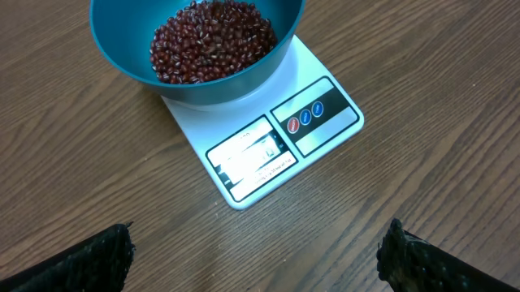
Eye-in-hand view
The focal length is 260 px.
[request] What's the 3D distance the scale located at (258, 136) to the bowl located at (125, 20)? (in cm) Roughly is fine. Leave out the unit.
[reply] 16
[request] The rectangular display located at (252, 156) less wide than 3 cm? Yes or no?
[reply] No.
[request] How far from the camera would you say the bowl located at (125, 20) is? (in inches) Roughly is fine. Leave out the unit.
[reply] 9
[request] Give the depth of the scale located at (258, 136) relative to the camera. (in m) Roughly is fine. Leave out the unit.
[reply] 0.25
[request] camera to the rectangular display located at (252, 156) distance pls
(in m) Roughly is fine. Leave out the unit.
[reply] 0.24
